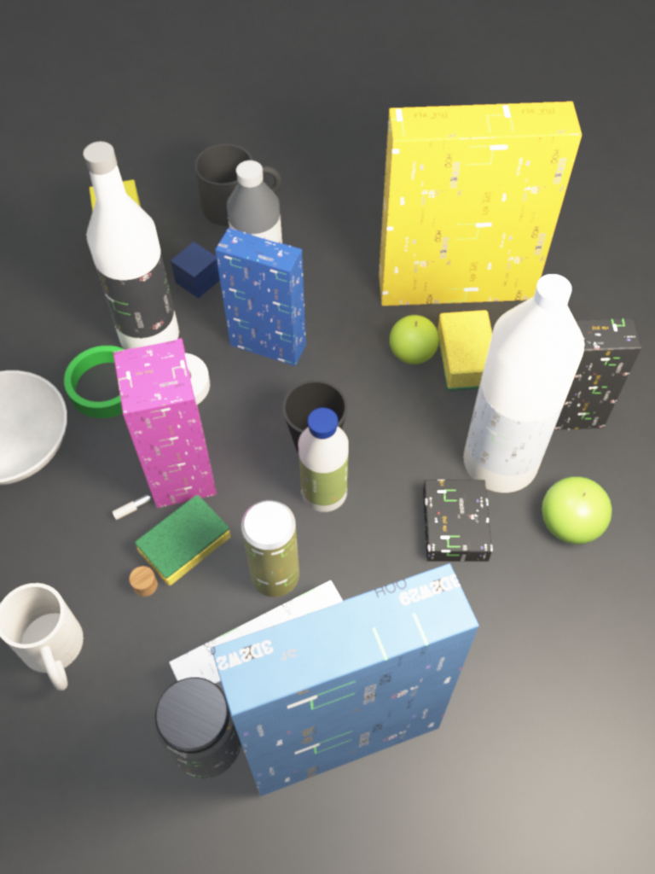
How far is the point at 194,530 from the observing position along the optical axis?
1027 mm

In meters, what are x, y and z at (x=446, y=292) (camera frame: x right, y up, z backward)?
(0.154, 0.187, -1.203)

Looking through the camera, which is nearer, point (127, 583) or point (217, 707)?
point (217, 707)

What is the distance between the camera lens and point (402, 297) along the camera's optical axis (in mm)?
1208

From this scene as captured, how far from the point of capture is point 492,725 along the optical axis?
3.085ft

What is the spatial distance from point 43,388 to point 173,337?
0.173 meters

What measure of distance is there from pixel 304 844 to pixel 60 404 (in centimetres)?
55.8

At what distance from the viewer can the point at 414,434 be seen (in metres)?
1.118

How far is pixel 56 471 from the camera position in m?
1.095

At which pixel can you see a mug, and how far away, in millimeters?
(223, 171), 1307 millimeters

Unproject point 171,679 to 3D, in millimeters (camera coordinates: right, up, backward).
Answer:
(-162, -252, -966)

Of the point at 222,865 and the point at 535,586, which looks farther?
the point at 535,586

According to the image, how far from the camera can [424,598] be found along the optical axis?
2.263ft

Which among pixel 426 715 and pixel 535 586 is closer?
pixel 426 715

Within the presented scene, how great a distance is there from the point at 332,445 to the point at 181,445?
0.517 ft

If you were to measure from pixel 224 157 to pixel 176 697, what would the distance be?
0.766 meters

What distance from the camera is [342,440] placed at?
38.32 inches

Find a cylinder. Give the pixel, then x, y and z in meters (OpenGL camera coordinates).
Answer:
[143,581], at (-0.198, -0.156, -1.000)

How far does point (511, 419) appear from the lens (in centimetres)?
94.8
